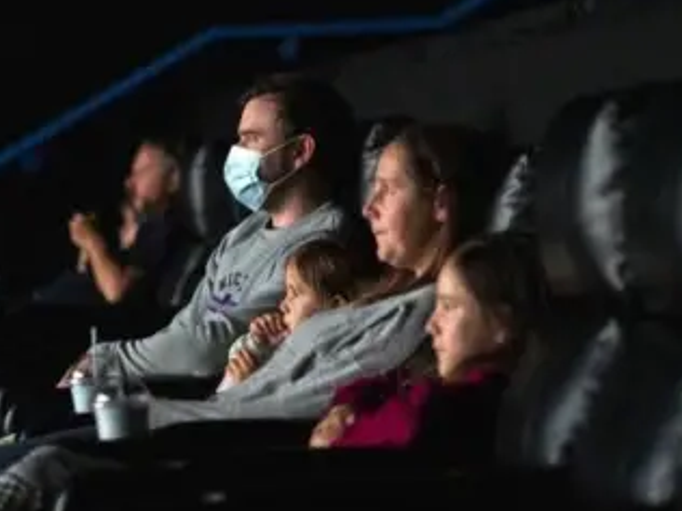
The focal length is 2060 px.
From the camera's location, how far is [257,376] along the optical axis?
3.36m

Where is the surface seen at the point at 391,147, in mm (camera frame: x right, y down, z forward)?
(76, -163, 3122)

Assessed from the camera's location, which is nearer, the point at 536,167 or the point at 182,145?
the point at 536,167

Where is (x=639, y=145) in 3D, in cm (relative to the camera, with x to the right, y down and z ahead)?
(34, -13, 240)

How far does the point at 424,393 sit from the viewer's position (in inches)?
110

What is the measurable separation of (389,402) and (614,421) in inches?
17.3

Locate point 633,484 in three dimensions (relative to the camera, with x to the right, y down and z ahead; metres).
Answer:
(0.34, 0.27, 2.41)

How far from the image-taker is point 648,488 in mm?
2375

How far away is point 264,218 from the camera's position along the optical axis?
406 cm

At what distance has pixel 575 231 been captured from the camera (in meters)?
2.54

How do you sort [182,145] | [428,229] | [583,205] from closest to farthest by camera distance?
[583,205] → [428,229] → [182,145]

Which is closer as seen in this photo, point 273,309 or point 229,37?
point 273,309

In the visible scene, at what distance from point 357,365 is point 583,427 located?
0.63 metres

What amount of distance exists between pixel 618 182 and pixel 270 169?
1.49m

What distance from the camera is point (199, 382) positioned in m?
3.88

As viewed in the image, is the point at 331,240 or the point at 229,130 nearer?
the point at 331,240

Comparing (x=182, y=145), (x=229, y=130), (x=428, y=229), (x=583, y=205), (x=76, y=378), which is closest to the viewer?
(x=583, y=205)

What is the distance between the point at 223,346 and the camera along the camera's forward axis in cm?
404

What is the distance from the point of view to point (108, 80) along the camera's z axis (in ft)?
25.1

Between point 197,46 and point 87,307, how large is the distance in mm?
2698

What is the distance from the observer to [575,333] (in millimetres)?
2681

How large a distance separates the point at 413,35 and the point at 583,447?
504 centimetres

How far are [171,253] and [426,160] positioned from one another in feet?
7.81
